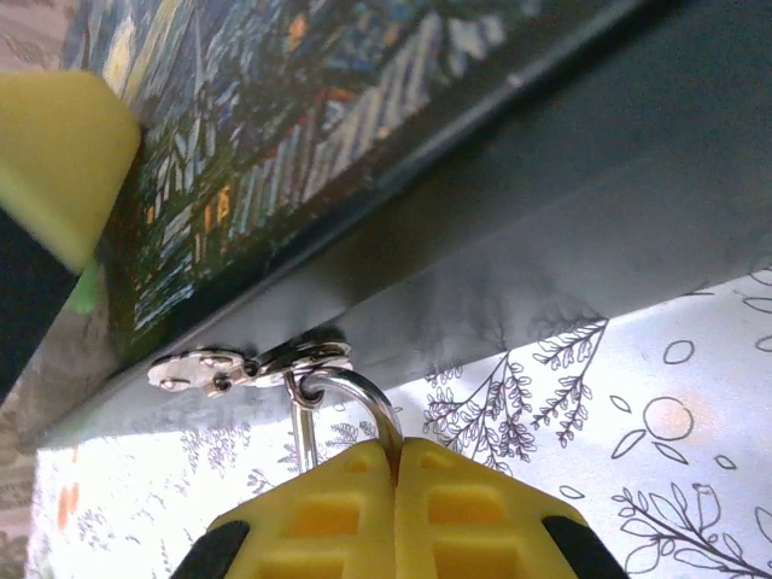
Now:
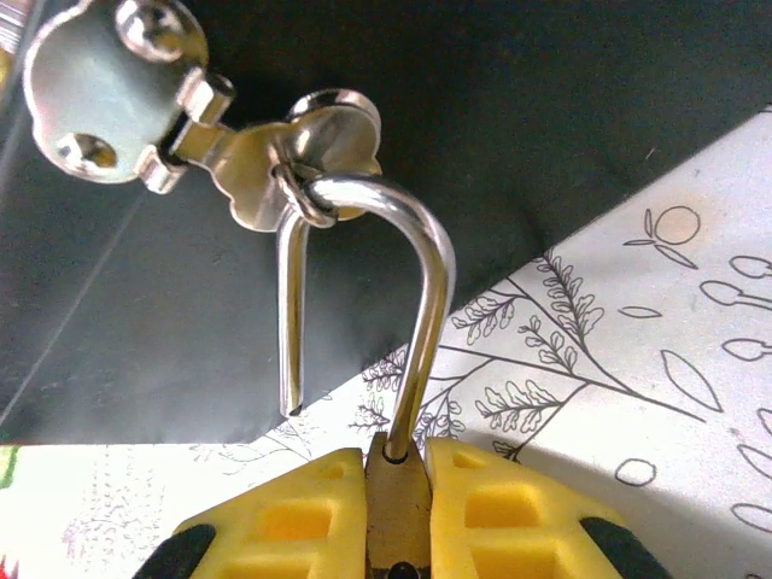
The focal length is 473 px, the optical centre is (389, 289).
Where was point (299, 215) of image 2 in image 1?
moved
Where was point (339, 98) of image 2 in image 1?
moved
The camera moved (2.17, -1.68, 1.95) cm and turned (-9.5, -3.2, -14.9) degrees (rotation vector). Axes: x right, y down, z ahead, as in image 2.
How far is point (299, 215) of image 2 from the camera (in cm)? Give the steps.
Match in image 1: it moved, so can't triangulate
Depth by eye ≈ 6.0 cm
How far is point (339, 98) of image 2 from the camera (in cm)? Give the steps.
Match in image 1: it moved, so can't triangulate
Depth by eye ≈ 5.4 cm
